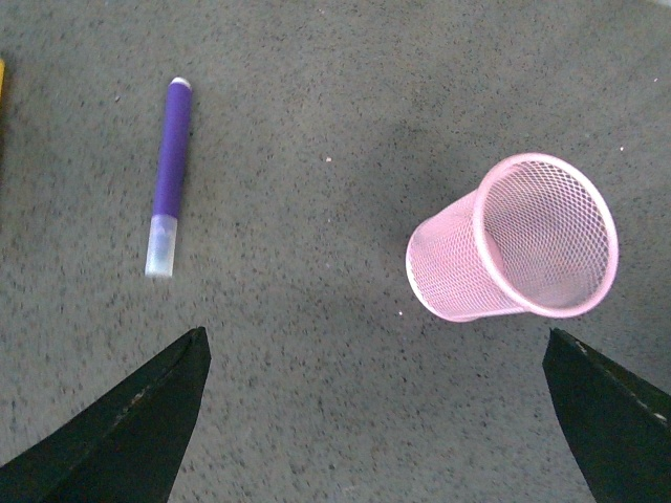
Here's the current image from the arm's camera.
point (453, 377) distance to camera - 28 centimeters.
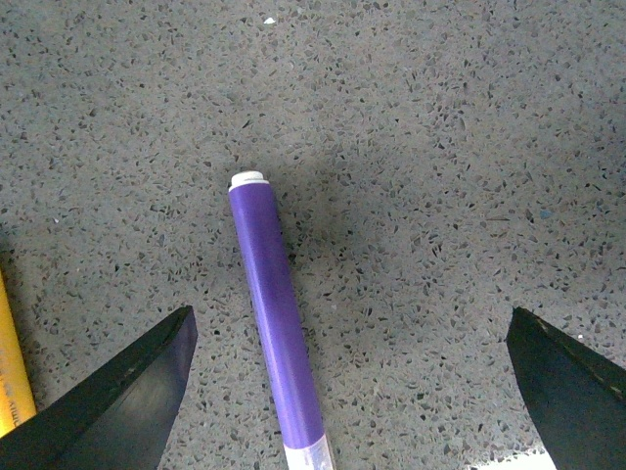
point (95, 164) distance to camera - 16 centimeters.
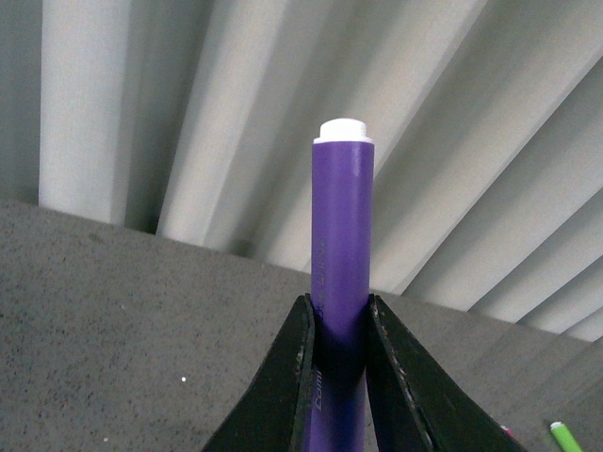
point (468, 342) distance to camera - 51 centimeters.
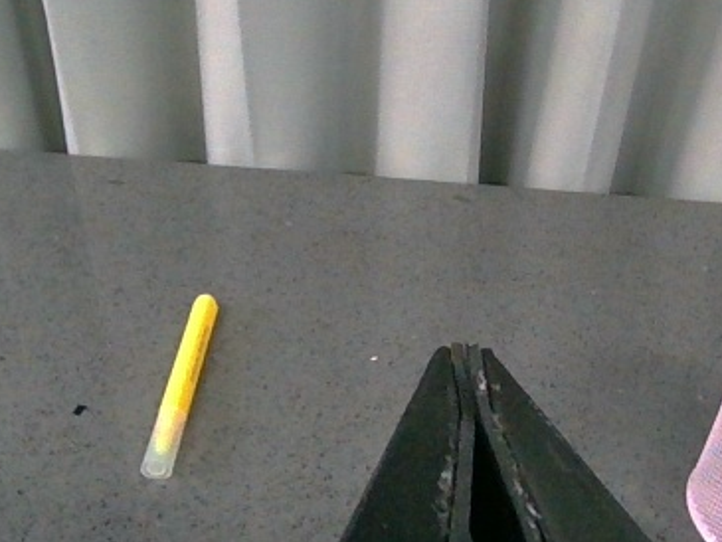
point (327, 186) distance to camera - 65 centimeters.
